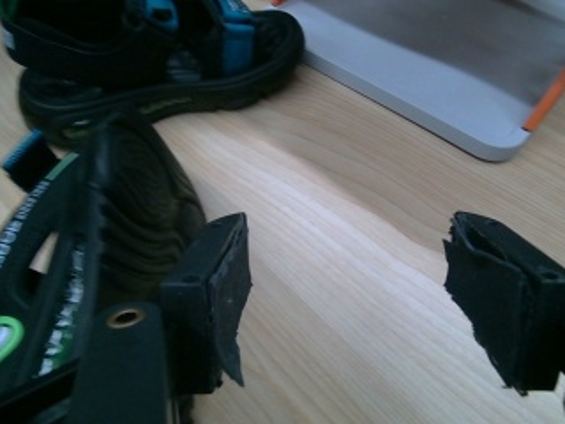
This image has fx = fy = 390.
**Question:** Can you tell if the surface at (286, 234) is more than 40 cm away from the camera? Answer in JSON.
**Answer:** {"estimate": false}

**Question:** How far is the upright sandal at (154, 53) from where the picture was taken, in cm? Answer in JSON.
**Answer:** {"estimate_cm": 23.3}

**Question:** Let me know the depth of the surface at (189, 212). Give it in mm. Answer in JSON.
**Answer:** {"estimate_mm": 182}

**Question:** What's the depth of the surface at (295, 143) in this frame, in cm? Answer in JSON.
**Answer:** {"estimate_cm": 25.9}

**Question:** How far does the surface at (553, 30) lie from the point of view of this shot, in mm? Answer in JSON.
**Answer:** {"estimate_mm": 316}

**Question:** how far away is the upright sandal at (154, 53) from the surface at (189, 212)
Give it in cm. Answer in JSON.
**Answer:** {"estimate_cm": 11.2}

